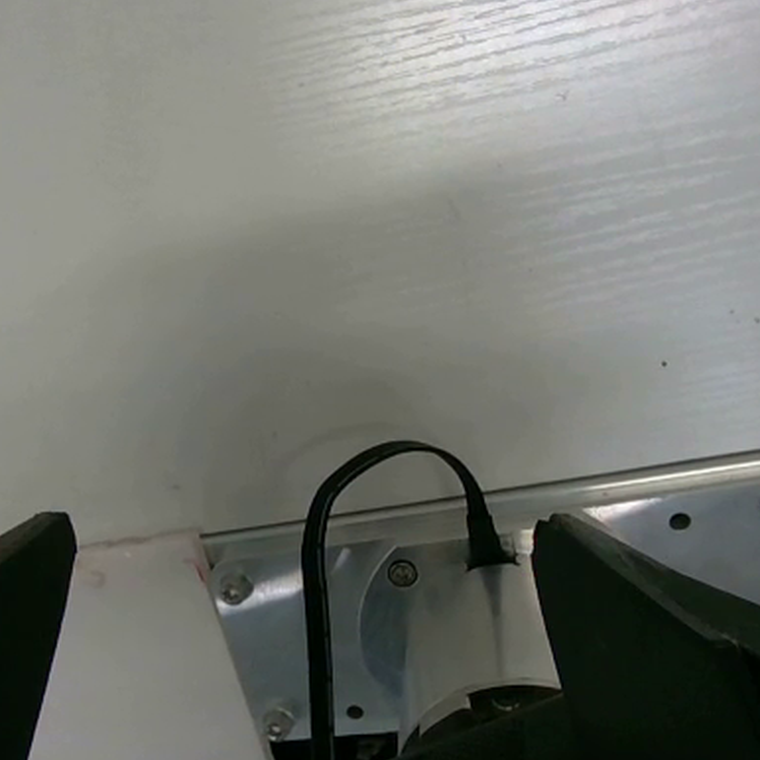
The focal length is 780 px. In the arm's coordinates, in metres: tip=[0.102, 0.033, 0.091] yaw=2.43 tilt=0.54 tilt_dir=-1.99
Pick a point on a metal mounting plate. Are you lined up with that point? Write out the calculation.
Metal mounting plate: pixel (697, 516)
Where the gripper would land: (361, 368)
Offset right in the image ≈ 0.106 m
Offset up in the image ≈ -0.039 m
Image right, in the arm's axes = (cos(yaw), sin(yaw)) = (cos(2.43), sin(2.43)) = (-0.757, 0.653)
Image up, in the arm's axes = (-sin(yaw), cos(yaw)) = (-0.653, -0.757)
Move = offset right · image right + offset up · image up = 0.106 · (-0.757, 0.653) + (-0.039) · (-0.653, -0.757) = (-0.055, 0.099) m
New position = tip + move = (0.102, 0.033) + (-0.055, 0.099) = (0.047, 0.132) m
Length of the move = √((-0.055)² + 0.099²) = 0.113 m
Lined up (within 0.02 m)? 0.113 ≥ 0.02, so no
